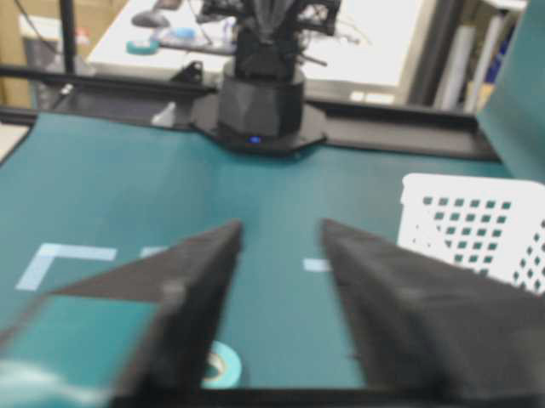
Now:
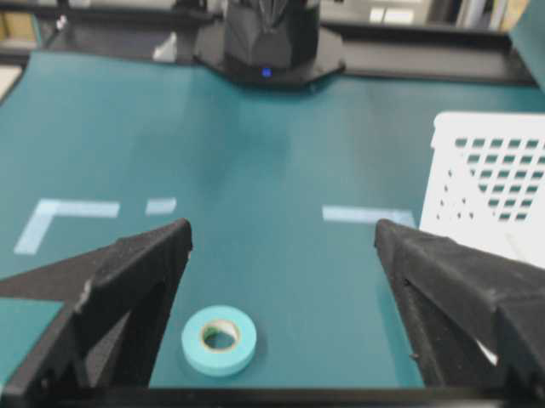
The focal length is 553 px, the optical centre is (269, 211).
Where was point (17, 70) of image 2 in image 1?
[24, 129]
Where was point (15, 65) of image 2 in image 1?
[23, 125]
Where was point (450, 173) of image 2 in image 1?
[417, 227]
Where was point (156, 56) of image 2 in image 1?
[154, 121]
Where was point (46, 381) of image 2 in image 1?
on the gripper
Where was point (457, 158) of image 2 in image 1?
[424, 214]
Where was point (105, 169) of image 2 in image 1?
[103, 218]
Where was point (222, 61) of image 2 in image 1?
[215, 128]
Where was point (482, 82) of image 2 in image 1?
[451, 156]
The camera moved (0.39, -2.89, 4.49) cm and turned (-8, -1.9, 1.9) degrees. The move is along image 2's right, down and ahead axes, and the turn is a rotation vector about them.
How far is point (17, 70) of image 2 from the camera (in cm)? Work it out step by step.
Same point in image 1: (24, 129)
Lens distortion: small
With the camera's turn undone = (24, 129) rotated by (8, 1.9, -1.9) degrees = (35, 58)
Parallax in x = 35 - 17 = 18 px
Pixels from centre = 35 - 269 = -234 px
Depth = (focal length × move right - pixels from centre × move ahead) / parallax = (553 × 0.39 - (-234) × 4.49) / 18 = (215.67 - (-1050.66)) / 18 = 1266.33 / 18 = 70.4 cm
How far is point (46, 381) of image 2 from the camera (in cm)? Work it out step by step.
Same point in image 1: it moves with the camera, so can't triangulate
Estimated depth ≈ 7.9 cm
